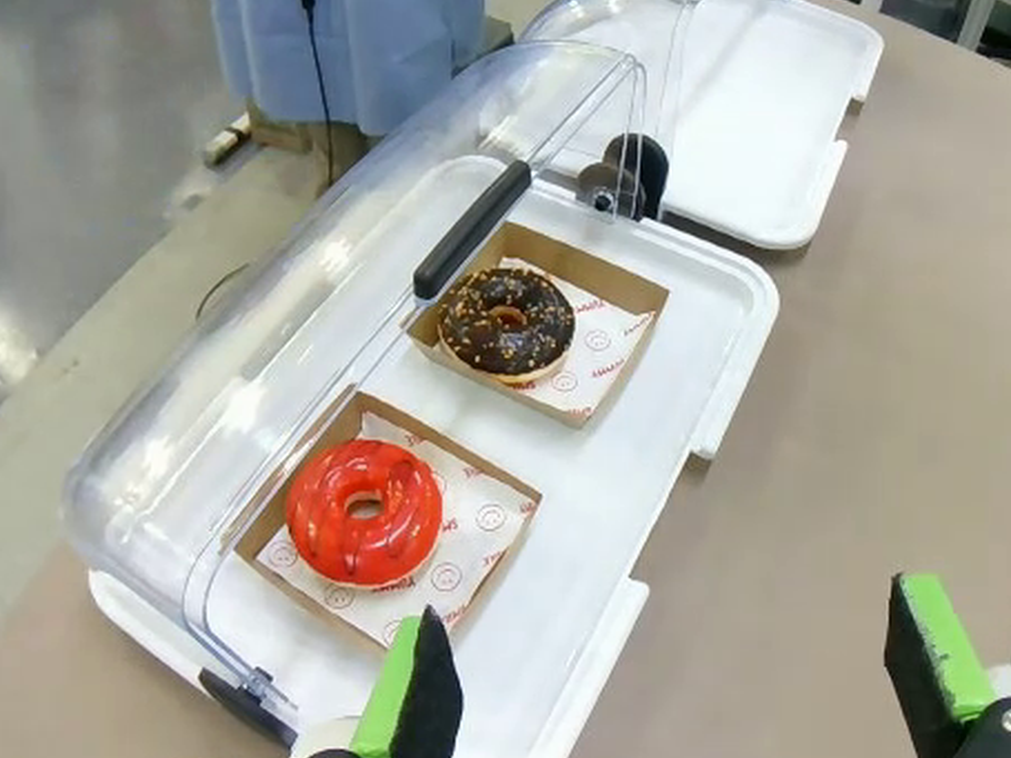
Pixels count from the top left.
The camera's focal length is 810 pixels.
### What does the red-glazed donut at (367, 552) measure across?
The red-glazed donut at (367, 552): about 8.9 cm.

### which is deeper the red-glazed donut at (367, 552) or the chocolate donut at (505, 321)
The more distant is the chocolate donut.

